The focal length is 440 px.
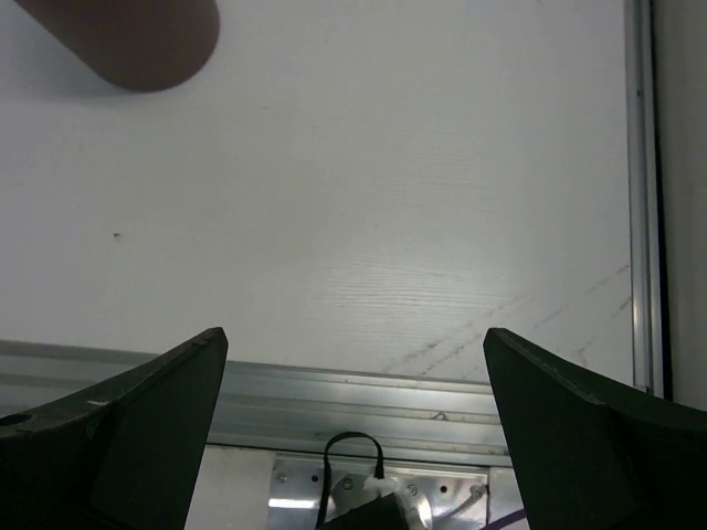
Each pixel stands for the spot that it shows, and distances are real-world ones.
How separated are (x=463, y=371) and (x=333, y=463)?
0.150 metres

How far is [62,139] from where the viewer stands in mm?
463

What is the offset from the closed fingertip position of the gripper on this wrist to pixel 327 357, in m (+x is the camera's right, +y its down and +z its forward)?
(-0.029, 0.064, 0.277)

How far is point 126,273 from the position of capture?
439 mm

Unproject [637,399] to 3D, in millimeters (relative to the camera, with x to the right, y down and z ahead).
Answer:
(54, 25, 82)

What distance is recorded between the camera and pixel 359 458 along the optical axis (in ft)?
1.318

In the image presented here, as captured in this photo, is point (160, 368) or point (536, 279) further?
point (536, 279)

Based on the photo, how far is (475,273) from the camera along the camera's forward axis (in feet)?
1.439

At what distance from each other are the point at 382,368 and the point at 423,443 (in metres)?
0.080

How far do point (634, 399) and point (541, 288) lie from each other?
37.7 cm

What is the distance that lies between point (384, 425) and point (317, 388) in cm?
7.4

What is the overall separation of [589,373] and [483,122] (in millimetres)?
420

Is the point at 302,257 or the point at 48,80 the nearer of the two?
the point at 302,257

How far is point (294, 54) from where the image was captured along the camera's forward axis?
0.480 meters

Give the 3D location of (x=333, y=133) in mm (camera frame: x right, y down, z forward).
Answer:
(-28, -144, 464)

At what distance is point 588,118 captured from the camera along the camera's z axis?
1.531ft

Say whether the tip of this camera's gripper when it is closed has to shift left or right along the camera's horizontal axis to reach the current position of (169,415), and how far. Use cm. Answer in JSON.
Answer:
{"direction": "left", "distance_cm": 4.4}

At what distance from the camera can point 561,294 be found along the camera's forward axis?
0.435m

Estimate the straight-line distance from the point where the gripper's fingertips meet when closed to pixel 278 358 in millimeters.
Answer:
295

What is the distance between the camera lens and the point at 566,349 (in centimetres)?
42.6

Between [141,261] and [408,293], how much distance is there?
273mm

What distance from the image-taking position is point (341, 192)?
45.3 centimetres

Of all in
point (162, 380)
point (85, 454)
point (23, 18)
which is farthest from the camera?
point (23, 18)

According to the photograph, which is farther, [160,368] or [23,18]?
[23,18]

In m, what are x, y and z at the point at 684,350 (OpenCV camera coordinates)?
(0.317, 0.081, 0.419)

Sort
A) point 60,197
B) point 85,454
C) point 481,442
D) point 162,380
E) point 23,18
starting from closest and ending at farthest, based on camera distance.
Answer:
point 85,454
point 162,380
point 481,442
point 60,197
point 23,18

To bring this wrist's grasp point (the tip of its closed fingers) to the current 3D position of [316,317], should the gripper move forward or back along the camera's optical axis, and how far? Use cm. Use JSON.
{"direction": "forward", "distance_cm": 28.3}
